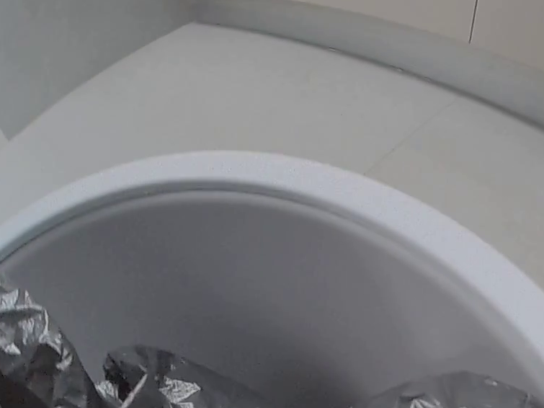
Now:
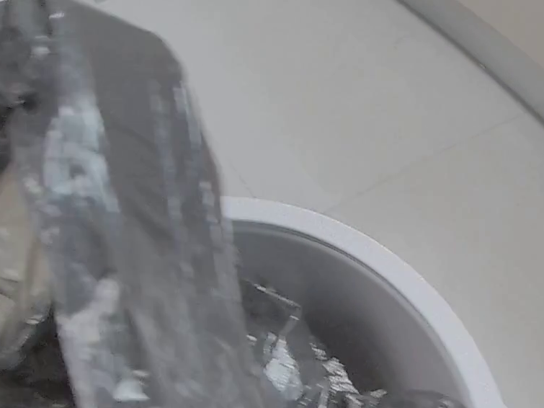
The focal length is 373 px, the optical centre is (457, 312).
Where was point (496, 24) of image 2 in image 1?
[396, 16]
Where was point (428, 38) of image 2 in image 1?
[336, 63]
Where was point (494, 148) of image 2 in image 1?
[438, 137]
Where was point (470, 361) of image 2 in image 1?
[475, 277]
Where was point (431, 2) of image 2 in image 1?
[327, 28]
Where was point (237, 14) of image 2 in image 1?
[142, 103]
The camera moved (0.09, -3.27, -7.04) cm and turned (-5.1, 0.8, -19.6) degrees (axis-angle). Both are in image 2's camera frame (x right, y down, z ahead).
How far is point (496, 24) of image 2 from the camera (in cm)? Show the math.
Match in image 1: (396, 16)
Lens distortion: too large to triangulate
Estimated depth ≈ 47.1 cm
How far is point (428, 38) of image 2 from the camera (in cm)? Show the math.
Match in image 1: (336, 63)
Lens distortion: too large to triangulate
Estimated depth ≈ 59.3 cm
